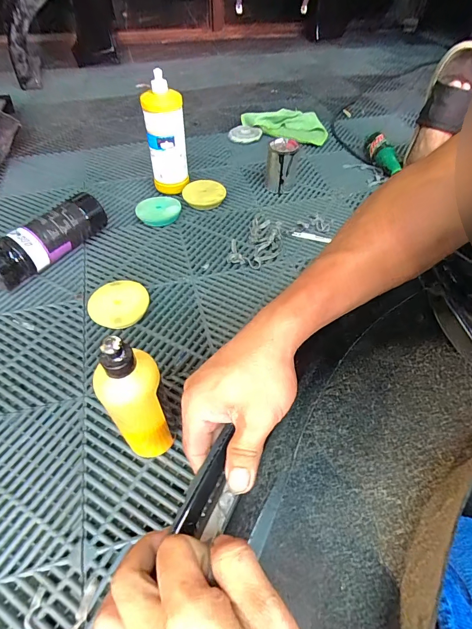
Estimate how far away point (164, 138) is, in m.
0.734
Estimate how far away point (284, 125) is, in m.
1.018
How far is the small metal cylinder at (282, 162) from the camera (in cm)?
83.4
